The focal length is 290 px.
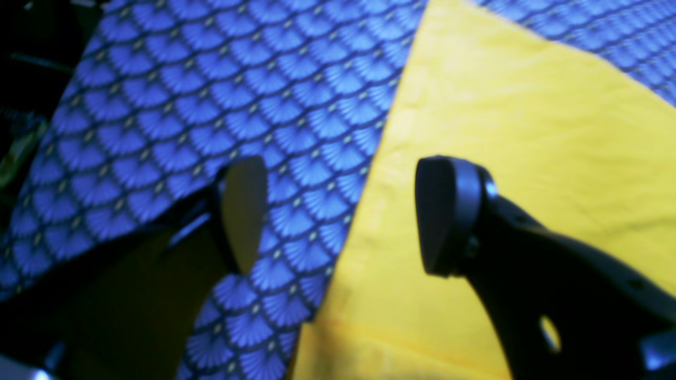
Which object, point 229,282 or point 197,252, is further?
point 229,282

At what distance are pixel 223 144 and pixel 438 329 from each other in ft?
0.675

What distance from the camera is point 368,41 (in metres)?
0.237

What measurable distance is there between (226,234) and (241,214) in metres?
0.011

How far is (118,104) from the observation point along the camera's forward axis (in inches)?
8.33

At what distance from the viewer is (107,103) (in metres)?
0.211

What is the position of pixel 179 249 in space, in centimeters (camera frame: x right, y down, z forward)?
(-4.0, 1.4, 7.0)

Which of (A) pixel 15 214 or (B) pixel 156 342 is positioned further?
(A) pixel 15 214

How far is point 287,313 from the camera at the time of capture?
0.651 ft

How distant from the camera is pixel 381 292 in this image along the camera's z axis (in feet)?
0.672

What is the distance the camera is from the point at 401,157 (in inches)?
8.72

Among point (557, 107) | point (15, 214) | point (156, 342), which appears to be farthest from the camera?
point (557, 107)

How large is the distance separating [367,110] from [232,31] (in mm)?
126

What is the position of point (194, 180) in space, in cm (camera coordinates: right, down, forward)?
(-10.8, -0.9, 20.7)

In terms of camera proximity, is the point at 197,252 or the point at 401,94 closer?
the point at 197,252

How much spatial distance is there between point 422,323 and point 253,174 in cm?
16.8

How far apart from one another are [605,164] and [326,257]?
0.784 feet

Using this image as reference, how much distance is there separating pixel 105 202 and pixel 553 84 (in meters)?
0.362

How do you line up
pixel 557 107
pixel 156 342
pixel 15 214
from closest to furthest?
pixel 156 342, pixel 15 214, pixel 557 107

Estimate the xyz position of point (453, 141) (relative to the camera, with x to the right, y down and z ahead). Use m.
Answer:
(0.087, -0.041, 0.227)

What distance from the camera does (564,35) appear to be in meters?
0.253

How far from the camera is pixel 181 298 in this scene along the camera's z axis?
0.072 m

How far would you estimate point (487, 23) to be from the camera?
24.9 centimetres
